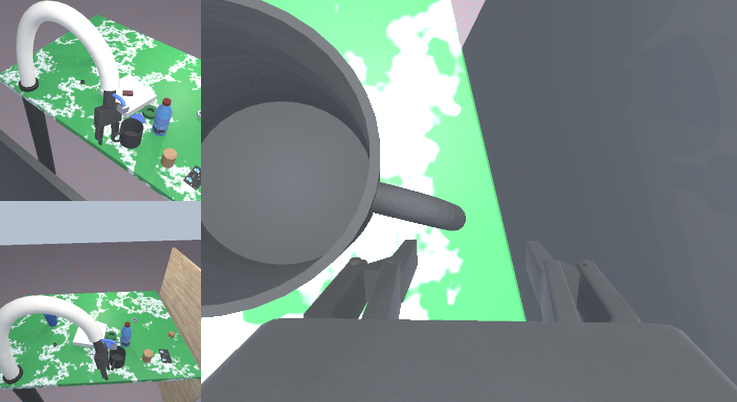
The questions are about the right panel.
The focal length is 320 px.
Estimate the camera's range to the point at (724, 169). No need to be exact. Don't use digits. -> three hundred fifty-five millimetres
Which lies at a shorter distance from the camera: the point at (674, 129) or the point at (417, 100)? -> the point at (417, 100)
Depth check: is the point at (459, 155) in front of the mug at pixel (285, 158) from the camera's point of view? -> no
